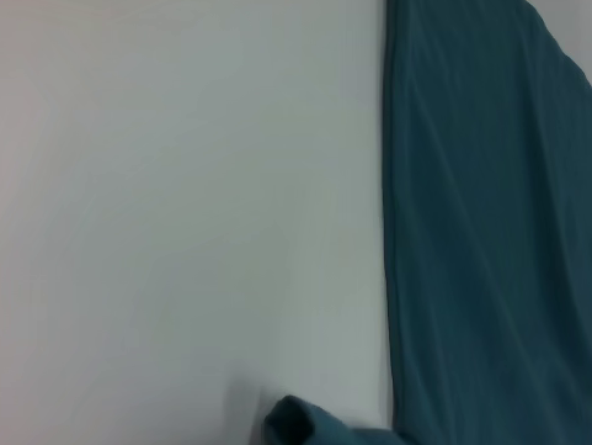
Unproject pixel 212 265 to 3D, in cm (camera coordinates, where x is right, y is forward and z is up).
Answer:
(-2.7, 24.0, -1.4)

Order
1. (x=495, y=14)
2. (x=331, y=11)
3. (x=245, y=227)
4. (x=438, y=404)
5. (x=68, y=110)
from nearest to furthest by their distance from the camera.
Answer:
(x=68, y=110) → (x=245, y=227) → (x=438, y=404) → (x=331, y=11) → (x=495, y=14)

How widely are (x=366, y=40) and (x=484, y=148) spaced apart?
10.9 centimetres

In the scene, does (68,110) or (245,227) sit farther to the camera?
(245,227)

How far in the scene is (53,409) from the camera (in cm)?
17.9

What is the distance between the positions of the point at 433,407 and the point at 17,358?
0.604 ft

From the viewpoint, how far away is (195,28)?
28.0 cm

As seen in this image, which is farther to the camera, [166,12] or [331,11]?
[331,11]

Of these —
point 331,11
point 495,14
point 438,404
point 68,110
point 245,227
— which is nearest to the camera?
point 68,110

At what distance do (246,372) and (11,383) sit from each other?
3.16 inches

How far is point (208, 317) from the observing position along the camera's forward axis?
0.755 ft

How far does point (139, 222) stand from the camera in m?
0.223

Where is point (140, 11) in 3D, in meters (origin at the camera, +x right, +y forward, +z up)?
(-0.054, 0.260, 0.073)

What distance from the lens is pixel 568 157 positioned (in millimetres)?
559

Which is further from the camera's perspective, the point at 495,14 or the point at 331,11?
the point at 495,14

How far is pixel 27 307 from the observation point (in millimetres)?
184

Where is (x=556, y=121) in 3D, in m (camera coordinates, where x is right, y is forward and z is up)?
(0.191, 0.573, 0.074)

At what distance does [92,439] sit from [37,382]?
2.0 centimetres

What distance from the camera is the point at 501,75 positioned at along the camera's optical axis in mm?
517

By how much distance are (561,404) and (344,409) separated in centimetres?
17.5

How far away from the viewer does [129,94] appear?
0.241 metres

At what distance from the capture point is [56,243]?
19.7cm

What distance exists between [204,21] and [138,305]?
0.126 metres
